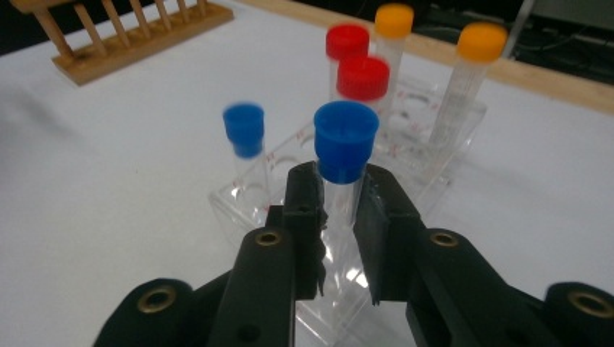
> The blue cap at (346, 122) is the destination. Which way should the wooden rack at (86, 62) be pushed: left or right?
right
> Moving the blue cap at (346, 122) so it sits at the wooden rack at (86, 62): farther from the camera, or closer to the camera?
farther
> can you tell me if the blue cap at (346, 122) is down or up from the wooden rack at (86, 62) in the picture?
down
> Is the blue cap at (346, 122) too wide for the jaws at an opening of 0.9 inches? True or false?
false
